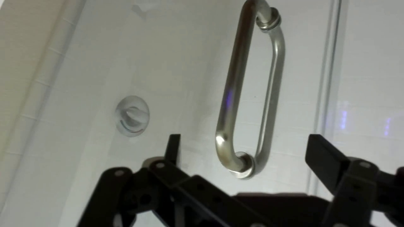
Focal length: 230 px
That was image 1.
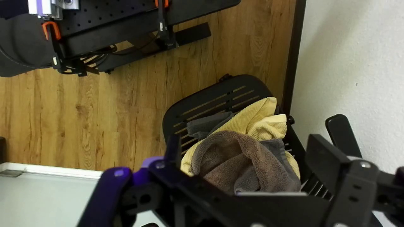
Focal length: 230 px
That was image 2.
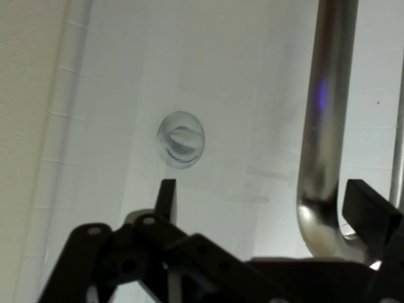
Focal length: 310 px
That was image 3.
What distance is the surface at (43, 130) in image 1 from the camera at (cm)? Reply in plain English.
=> 71.4 cm.
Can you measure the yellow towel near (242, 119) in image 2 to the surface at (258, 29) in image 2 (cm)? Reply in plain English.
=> Looks like 63.8 cm.
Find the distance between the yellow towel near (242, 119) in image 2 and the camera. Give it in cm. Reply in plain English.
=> It's roughly 75.1 cm from the lens.
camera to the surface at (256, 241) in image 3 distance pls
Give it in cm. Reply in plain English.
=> Maybe 102.4 cm.
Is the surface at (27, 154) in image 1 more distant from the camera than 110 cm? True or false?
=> false
